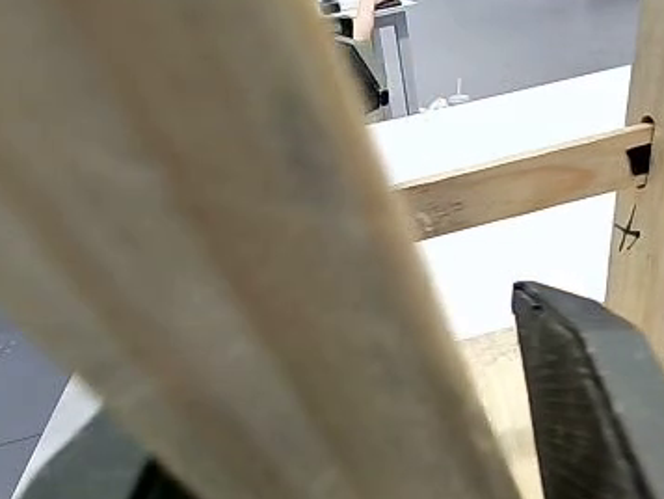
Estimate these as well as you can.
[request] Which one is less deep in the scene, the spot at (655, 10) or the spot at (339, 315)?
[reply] spot at (339, 315)
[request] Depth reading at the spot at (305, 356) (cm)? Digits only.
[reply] 5.8
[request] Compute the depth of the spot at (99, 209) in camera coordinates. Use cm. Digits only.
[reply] 5.1
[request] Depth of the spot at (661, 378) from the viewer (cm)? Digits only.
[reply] 6.3
